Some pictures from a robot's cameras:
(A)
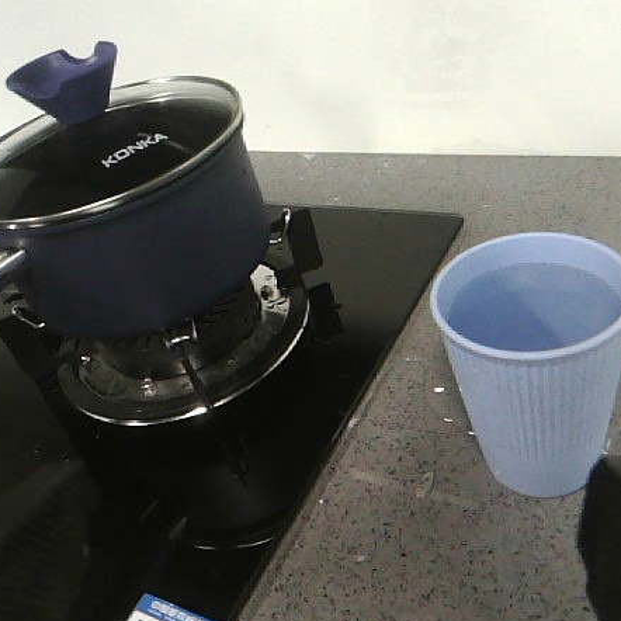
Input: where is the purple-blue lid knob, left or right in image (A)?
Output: left
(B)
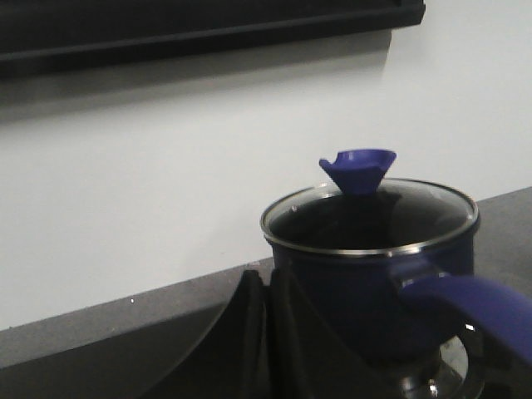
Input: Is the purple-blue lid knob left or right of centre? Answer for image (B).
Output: right
